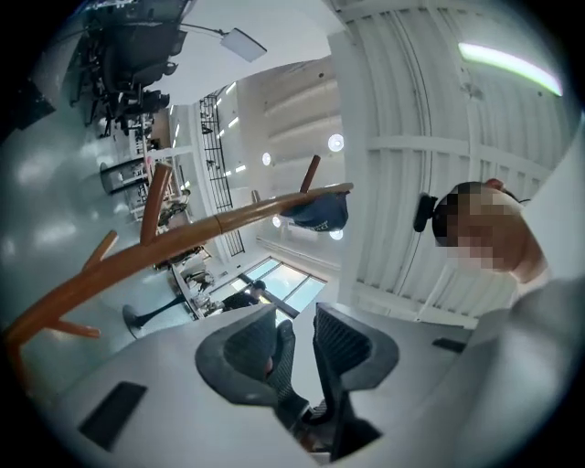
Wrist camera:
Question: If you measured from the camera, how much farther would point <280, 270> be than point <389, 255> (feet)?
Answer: 15 ft.

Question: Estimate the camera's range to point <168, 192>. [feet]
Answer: 16 ft.

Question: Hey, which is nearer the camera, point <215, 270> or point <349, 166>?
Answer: Point <349, 166>.

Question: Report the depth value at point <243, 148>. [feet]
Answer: 19 ft.

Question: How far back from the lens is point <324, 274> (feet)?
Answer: 17 ft.

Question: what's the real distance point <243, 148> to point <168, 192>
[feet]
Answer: 14 ft.

